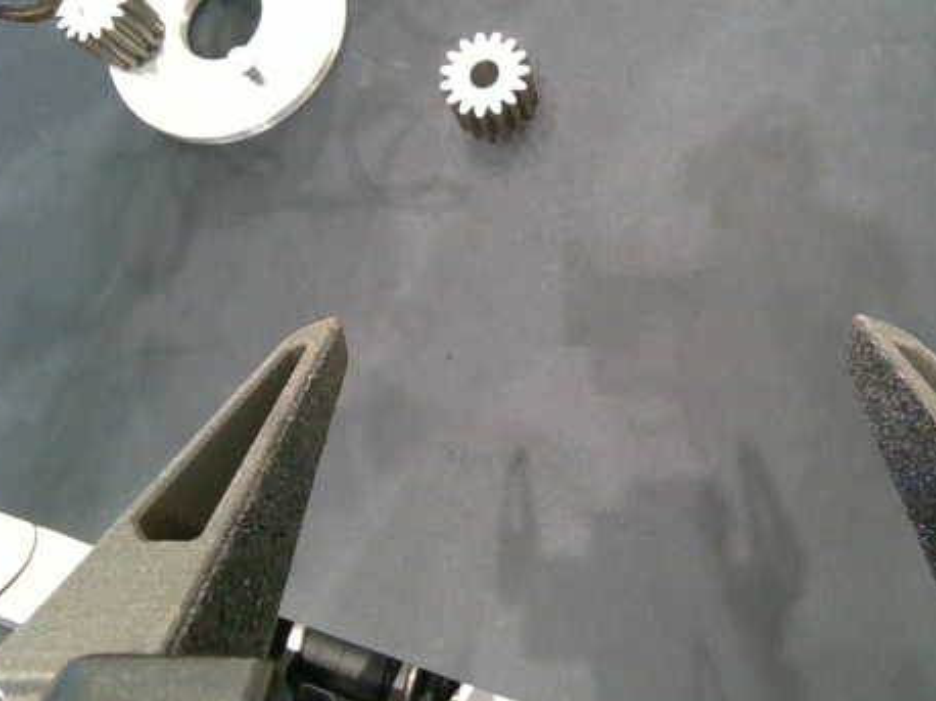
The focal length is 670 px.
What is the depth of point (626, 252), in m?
0.308
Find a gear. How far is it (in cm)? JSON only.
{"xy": [487, 84], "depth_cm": 31.2}
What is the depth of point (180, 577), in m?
0.072
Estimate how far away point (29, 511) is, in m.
0.343
